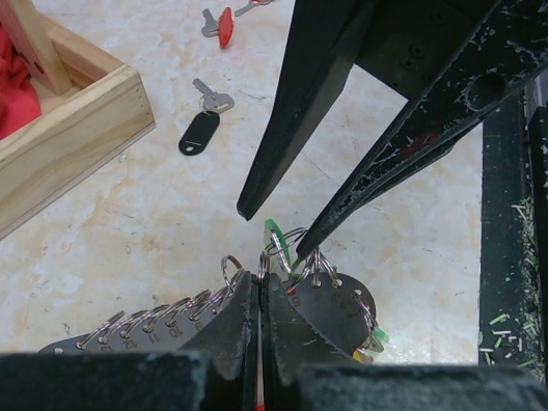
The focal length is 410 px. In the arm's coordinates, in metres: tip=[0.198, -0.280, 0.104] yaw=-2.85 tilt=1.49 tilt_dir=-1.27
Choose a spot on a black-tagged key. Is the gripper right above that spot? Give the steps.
Black-tagged key: at (199, 132)
Going straight down, the gripper lands at: (279, 363)
Error right in the picture ~ -0.060 m
Error up in the picture ~ 0.182 m
Picture right, in the arm's axes = (cos(yaw), sin(yaw)) = (cos(-2.85), sin(-2.85)) = (-0.958, -0.287)
Picture up, in the arm's axes = (-sin(yaw), cos(yaw)) = (0.287, -0.958)
Move = error right * picture right + error up * picture up = -0.060 * (-0.958, -0.287) + 0.182 * (0.287, -0.958) = (0.110, -0.157) m
New position = tip + move = (0.198, -0.280) + (0.110, -0.157) = (0.308, -0.437) m
Distance to move = sqrt(0.110**2 + (-0.157)**2) = 0.192 m
Lined up (within 0.02 m)? 0.192 >= 0.02, so no
